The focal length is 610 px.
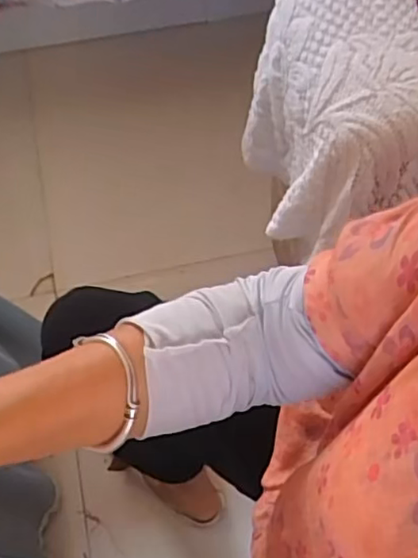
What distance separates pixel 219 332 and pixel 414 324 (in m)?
0.124

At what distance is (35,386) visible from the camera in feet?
1.021

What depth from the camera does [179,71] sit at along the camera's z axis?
4.858 ft

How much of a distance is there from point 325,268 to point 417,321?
83 mm

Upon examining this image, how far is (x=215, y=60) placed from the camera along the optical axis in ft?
4.753

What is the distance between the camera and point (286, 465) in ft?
1.678

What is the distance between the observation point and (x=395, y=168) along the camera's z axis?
1.868 ft

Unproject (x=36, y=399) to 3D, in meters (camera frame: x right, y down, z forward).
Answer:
(-0.084, 0.060, 0.306)

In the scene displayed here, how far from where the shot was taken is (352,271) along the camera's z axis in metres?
0.314

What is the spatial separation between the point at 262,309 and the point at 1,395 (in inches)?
5.94

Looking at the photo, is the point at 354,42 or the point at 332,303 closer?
the point at 332,303

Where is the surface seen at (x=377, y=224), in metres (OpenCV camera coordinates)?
(0.091, -0.029, 0.330)

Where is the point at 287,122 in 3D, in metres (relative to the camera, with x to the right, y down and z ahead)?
(0.085, -0.161, 0.670)

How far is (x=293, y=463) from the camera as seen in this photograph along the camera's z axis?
0.512m

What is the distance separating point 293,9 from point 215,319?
1.339ft

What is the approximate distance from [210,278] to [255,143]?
0.382 metres

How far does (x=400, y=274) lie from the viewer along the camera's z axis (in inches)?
11.36

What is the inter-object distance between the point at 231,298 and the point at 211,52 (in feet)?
3.823

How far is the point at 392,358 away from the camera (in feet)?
0.955
